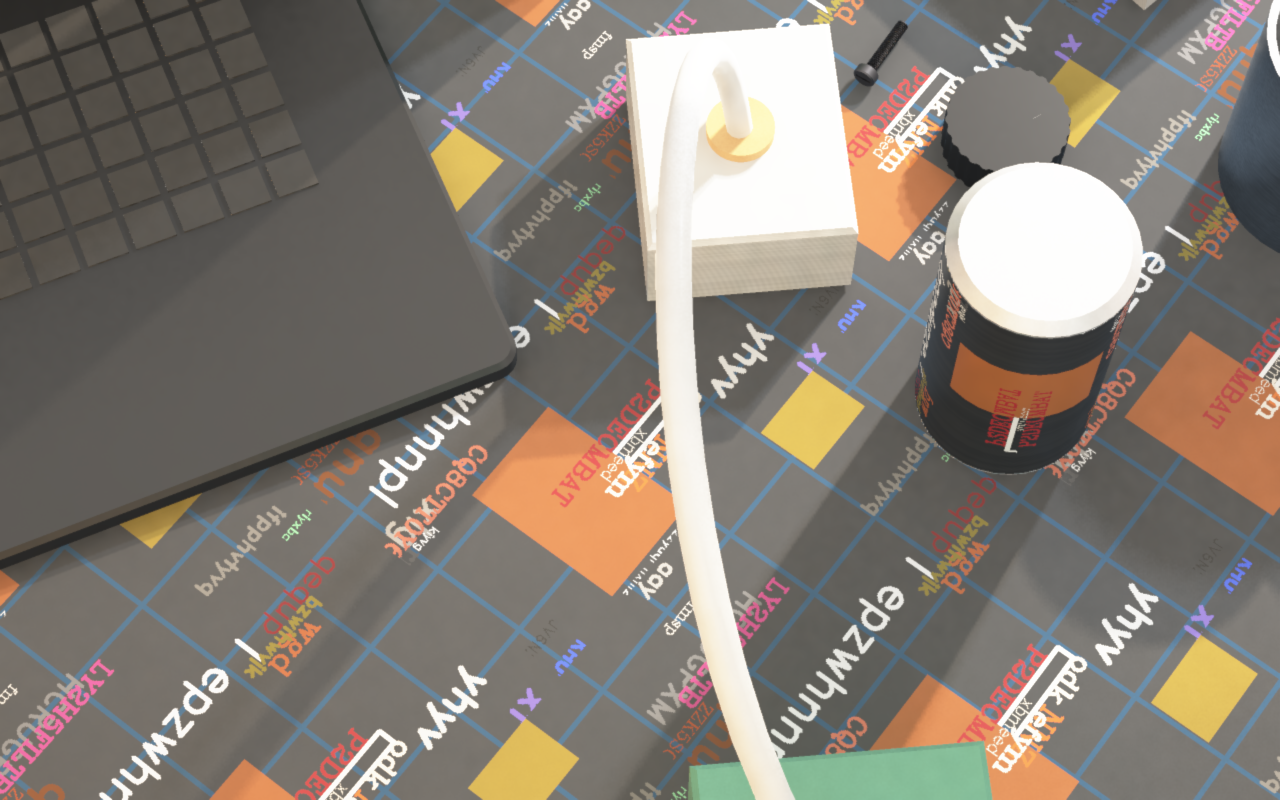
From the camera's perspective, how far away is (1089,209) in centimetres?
94.3

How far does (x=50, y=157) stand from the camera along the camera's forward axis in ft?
3.532

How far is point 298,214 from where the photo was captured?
1067 mm

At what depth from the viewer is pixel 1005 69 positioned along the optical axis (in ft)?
3.567

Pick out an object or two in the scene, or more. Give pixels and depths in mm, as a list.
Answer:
- cap (1003, 123): 1077 mm
- bolt (879, 56): 1104 mm

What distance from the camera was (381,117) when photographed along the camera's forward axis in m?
1.085

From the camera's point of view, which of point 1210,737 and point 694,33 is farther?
point 694,33

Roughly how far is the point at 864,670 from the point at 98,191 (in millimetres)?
342

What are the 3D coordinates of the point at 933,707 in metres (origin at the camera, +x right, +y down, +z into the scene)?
(0.104, 0.109, 0.997)

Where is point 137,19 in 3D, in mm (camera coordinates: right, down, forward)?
(-197, -149, 1103)

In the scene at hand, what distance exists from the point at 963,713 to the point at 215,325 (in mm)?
310

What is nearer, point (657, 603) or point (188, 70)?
point (657, 603)

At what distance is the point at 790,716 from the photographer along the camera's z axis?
996mm

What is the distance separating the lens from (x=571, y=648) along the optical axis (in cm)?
100.7

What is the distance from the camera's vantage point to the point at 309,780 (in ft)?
3.235

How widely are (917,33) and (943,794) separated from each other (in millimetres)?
366

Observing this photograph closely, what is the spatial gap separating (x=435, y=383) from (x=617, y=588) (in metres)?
0.102
